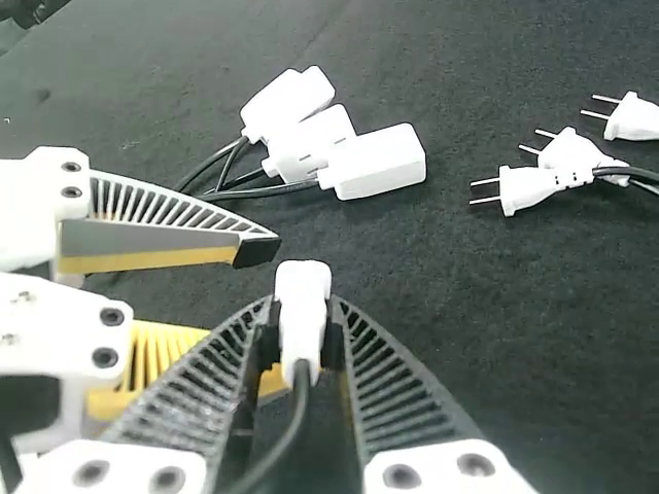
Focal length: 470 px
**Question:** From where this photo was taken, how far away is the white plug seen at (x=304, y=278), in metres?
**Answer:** roughly 0.129 m

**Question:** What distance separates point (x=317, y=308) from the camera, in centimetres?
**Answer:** roughly 12.2 cm

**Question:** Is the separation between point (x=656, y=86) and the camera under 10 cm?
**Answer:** no

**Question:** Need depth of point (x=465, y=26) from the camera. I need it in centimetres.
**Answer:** roughly 29.4 cm

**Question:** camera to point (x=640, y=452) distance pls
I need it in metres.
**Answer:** roughly 0.152 m

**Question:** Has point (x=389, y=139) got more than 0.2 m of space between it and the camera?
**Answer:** yes

